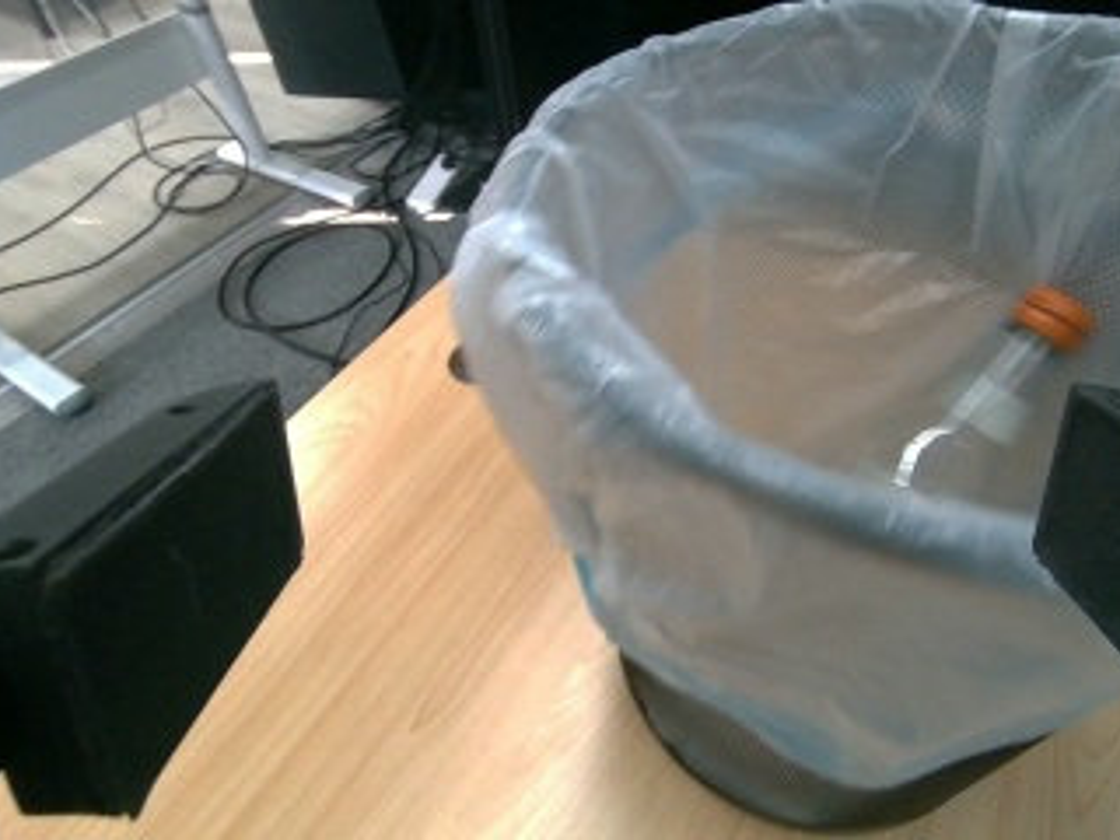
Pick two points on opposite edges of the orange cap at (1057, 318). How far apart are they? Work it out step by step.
True size: about 2.8 cm
Edge pixels: (1019, 297), (1087, 334)
Apparent size = sqrt((1087 - 1019)^2 + (334 - 297)^2) = 77 px
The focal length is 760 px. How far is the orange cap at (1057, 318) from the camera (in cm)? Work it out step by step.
Distance = focal length * true size / apparent size = 760 * 2.8 / 77 = 27.6 cm
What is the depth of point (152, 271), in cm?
170.0
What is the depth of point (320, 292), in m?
1.623
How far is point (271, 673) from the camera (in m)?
0.400
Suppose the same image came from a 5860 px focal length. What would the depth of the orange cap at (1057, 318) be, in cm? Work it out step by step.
Distance = focal length * true size / apparent size = 5860 * 2.8 / 77 = 213.1 cm
